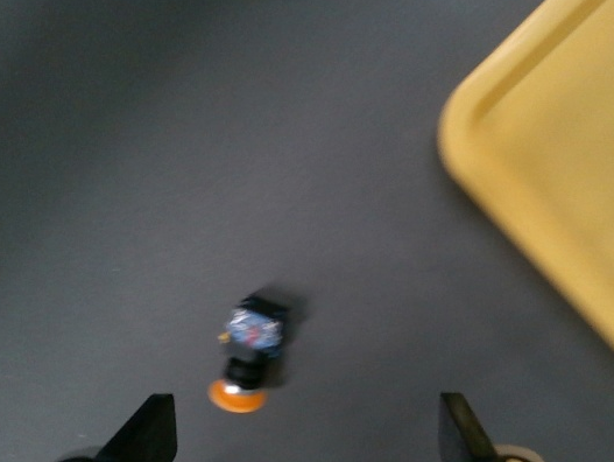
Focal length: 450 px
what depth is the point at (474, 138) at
Its depth is about 10.3 inches.
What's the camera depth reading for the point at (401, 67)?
Depth: 11.1 inches.
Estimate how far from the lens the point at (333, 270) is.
About 12.5 inches from the camera.
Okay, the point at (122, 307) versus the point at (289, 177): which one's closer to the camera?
The point at (289, 177) is nearer the lens.
